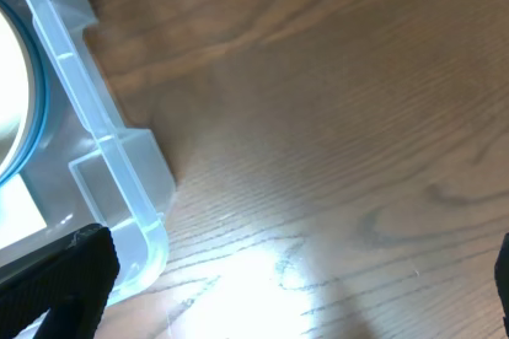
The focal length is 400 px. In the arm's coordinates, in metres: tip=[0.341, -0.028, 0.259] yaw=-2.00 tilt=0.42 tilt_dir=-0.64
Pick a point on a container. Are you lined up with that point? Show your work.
Container: pixel (97, 178)
Where the gripper would land: (274, 151)
Error right in the image ≈ -0.152 m
Error up in the image ≈ -0.023 m
Image right, in the arm's axes = (cos(yaw), sin(yaw)) = (cos(-2.00), sin(-2.00)) = (-0.416, -0.909)
Image up, in the arm's axes = (-sin(yaw), cos(yaw)) = (0.909, -0.416)
Move = error right × image right + error up × image up = -0.152 × (-0.416, -0.909) + (-0.023) × (0.909, -0.416) = (0.042, 0.148) m
Goal = tip + move = (0.341, -0.028) + (0.042, 0.148) = (0.383, 0.120) m
Length of the move = √(0.042² + 0.148²) = 0.154 m
Lined up (within 0.02 m)? 0.154 ≥ 0.02, so no
